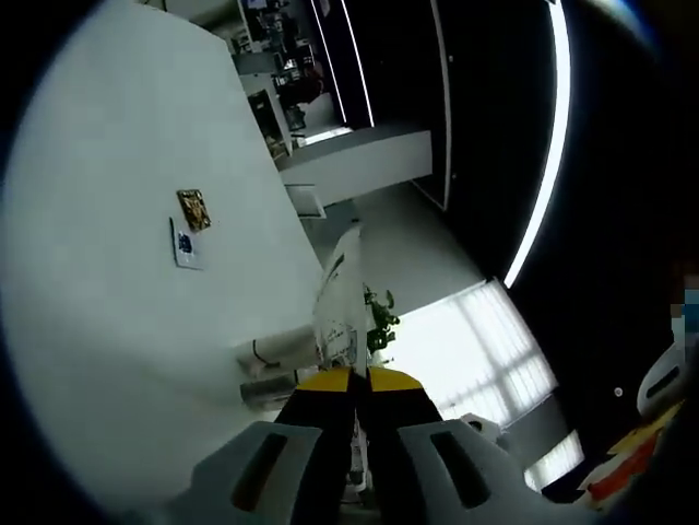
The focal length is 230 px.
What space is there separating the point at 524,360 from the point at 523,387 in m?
0.340

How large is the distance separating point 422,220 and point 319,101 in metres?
3.738

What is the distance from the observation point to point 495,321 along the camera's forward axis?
7.941 ft

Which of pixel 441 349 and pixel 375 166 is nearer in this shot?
pixel 441 349

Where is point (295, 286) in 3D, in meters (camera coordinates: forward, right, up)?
(0.718, -0.191, -0.076)

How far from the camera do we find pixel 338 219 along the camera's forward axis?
374.6 cm

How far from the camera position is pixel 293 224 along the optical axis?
3.408 ft

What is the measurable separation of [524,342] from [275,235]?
9.604ft

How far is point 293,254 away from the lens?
2.779ft

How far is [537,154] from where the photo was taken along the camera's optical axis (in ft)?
5.211

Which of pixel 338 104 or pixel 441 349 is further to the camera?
pixel 338 104

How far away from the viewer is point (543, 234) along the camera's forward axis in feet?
6.131

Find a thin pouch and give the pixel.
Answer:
[341,301]

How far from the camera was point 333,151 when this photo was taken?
269.2cm

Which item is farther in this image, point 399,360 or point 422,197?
point 422,197

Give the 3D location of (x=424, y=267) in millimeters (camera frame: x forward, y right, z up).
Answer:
(3026, 930, -71)

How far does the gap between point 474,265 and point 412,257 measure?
909mm

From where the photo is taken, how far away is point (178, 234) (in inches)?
8.52
